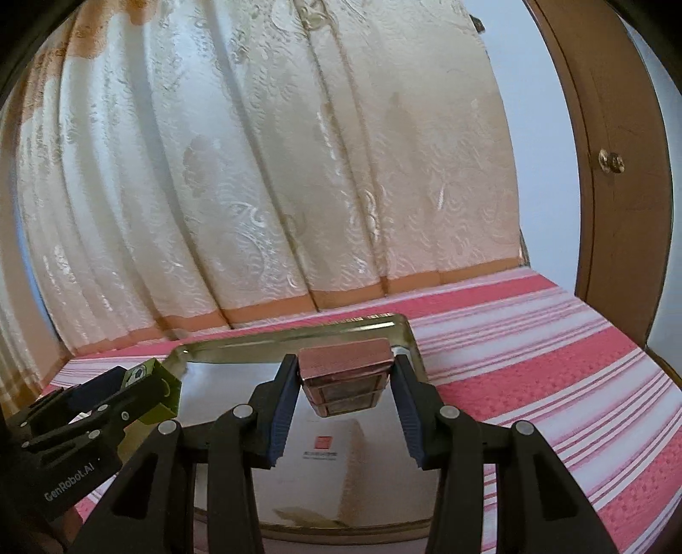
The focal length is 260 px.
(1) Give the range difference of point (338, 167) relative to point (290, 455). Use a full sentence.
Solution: From the viewpoint, point (338, 167) is farther than point (290, 455) by approximately 6.0 inches.
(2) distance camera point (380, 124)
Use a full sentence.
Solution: The range from the camera to point (380, 124) is 10.7 inches.
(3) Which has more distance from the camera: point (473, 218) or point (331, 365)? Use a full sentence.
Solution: Between point (473, 218) and point (331, 365), the one that lies farther from the camera is point (473, 218).
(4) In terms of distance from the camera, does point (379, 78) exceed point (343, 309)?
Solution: No.
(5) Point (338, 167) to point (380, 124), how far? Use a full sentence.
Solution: The vector from point (338, 167) to point (380, 124) has a length of 3.0 inches.
